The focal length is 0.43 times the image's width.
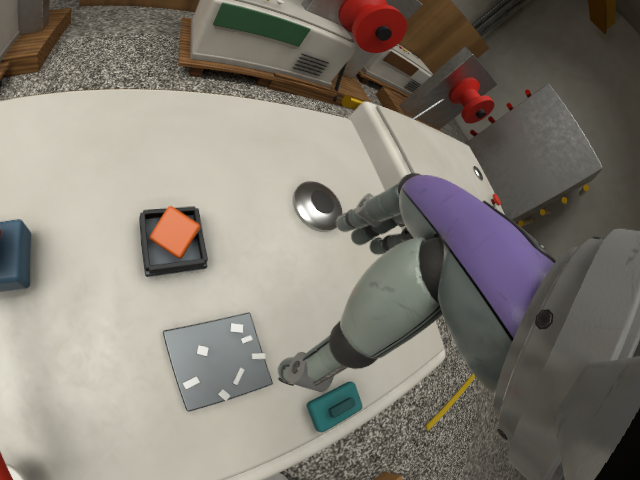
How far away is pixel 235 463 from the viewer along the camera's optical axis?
29.0cm

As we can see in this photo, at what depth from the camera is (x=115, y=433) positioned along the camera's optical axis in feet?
0.728

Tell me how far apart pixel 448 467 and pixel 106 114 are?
2596 mm

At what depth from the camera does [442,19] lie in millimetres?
2513

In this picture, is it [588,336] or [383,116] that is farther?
[383,116]

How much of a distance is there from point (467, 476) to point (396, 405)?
49.52 inches

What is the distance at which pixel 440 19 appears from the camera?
251.3 cm

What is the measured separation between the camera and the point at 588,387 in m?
0.017

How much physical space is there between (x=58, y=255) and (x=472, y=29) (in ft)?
15.527

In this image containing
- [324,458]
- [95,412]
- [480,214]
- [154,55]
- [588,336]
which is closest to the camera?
[588,336]

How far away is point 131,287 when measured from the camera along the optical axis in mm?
321

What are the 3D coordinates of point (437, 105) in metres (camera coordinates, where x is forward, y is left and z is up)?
(2.748, -1.393, 1.594)

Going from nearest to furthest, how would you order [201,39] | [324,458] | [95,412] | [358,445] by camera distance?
[95,412], [324,458], [358,445], [201,39]

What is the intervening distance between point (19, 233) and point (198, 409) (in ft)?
1.160

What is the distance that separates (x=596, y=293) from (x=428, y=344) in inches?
26.20

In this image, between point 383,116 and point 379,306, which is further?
point 383,116

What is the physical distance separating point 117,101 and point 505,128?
4.051m

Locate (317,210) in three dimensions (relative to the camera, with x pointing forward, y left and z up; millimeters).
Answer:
(548, 5, 60)

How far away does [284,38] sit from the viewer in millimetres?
1521

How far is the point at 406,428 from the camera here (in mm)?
1351

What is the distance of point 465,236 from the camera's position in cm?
6.9

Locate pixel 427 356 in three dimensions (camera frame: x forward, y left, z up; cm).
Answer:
(58.5, -26.2, -28.4)

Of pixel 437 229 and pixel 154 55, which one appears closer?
pixel 437 229
